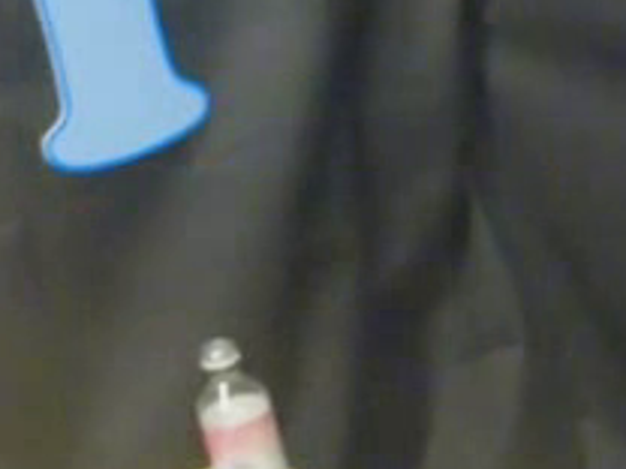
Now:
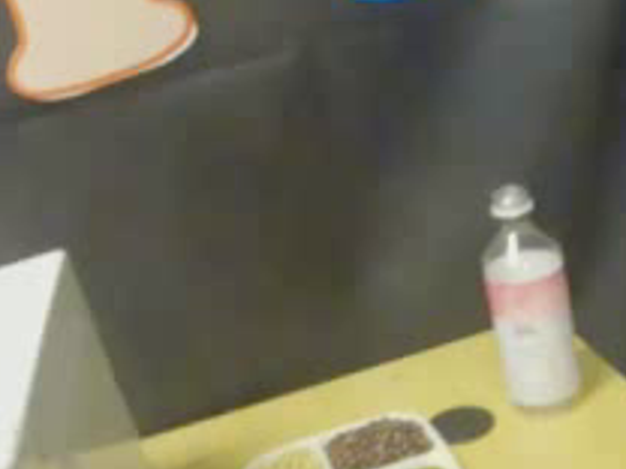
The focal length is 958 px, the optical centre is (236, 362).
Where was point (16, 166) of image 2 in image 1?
out of view
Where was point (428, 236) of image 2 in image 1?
[138, 395]
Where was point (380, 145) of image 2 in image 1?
[88, 307]
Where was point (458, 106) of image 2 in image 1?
[159, 270]
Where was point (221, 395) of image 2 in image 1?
out of view
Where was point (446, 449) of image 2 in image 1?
out of view
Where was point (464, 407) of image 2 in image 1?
out of view
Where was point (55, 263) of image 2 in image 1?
out of view
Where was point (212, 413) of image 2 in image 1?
out of view
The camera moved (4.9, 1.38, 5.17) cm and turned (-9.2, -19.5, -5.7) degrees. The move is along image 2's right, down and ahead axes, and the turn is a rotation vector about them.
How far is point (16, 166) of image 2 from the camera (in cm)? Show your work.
In image 1: out of view, so can't triangulate
Depth ≈ 73.6 cm
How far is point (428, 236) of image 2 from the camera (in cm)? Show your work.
In image 1: (138, 395)
Lens distortion: too large to triangulate
Depth ≈ 80.6 cm
